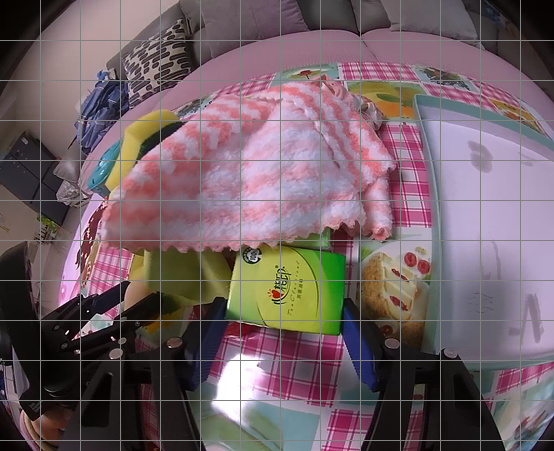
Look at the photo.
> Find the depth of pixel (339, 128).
12.8 centimeters.
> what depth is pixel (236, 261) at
11.7 centimeters.
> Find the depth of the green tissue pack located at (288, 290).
11.1 centimeters.
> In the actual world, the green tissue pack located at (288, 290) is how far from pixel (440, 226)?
9.5 centimeters.
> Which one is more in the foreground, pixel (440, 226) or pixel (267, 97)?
Pixel (440, 226).
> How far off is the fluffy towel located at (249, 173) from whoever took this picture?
11.7 centimeters.
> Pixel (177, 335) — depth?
15.4 centimeters.
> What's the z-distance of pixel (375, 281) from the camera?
12.6 centimeters.
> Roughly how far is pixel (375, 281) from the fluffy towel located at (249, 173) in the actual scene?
10.2 centimeters.
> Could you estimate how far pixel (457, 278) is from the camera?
10.3 centimeters.
